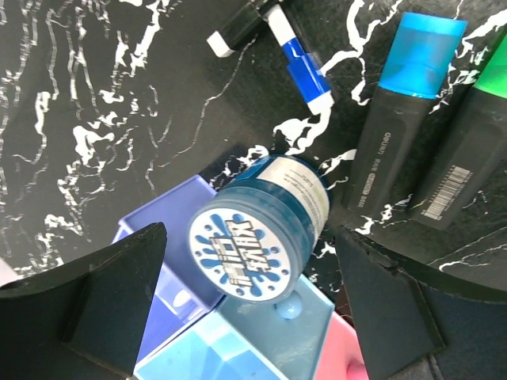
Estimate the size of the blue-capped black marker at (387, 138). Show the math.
Physical size ≈ 10.3 cm
Endpoints: (358, 212), (436, 17)
Size in pixels = sqrt((436 - 358)^2 + (212 - 17)^2) = 210 px
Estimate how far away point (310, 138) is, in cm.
18.9
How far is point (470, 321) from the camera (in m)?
0.058
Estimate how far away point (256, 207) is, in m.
0.144
